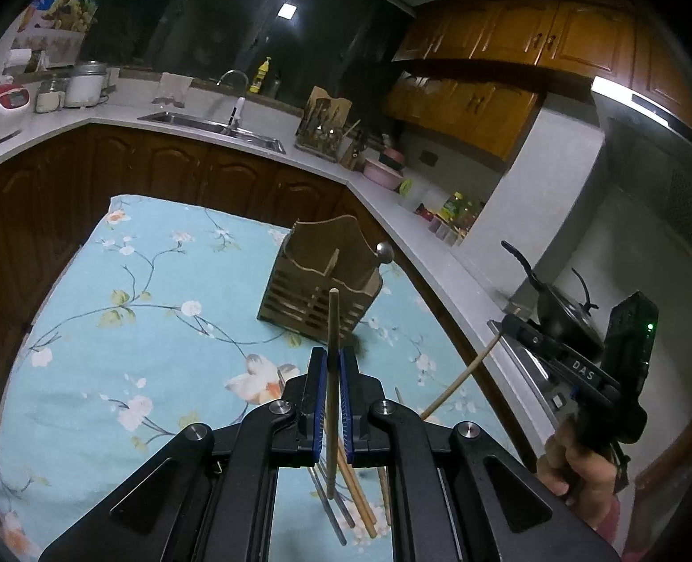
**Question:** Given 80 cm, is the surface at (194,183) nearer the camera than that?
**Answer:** No

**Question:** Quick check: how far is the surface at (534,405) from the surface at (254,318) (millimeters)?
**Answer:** About 620 mm apart.

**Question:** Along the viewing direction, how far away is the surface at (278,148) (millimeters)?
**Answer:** The depth is 1347 mm.

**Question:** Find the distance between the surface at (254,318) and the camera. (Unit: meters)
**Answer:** Estimated at 0.399 m.

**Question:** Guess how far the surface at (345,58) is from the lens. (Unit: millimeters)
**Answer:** Roughly 1477 mm.

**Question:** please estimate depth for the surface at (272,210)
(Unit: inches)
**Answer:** Roughly 53.7 in.

